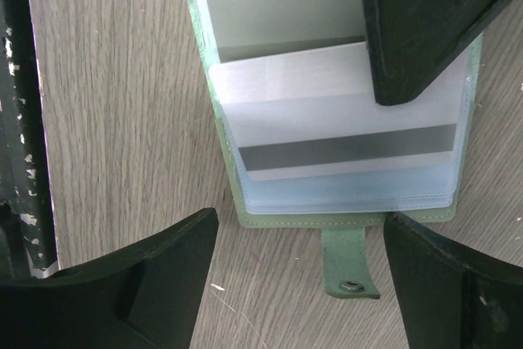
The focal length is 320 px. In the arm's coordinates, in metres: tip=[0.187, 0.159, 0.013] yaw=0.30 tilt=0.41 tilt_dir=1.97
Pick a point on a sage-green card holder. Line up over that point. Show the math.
Sage-green card holder: pixel (336, 159)
Where the gripper would land: (297, 216)
Offset right in the picture ≈ 0.017 m
Offset up in the picture ≈ 0.031 m
Picture right, in the arm's axes = (cos(yaw), sin(yaw)) = (cos(0.30), sin(0.30)) = (0.955, 0.296)
Picture up, in the arm's axes = (-sin(yaw), cos(yaw)) = (-0.296, 0.955)
Move = offset right * picture right + offset up * picture up = 0.017 * (0.955, 0.296) + 0.031 * (-0.296, 0.955) = (0.007, 0.035) m
Goal = tip + move = (0.187, 0.159) + (0.007, 0.035) = (0.194, 0.194) m
Length of the move = sqrt(0.007^2 + 0.035^2) = 0.036 m
Lined up to begin with (within 0.02 m)? 0.036 >= 0.02, so no
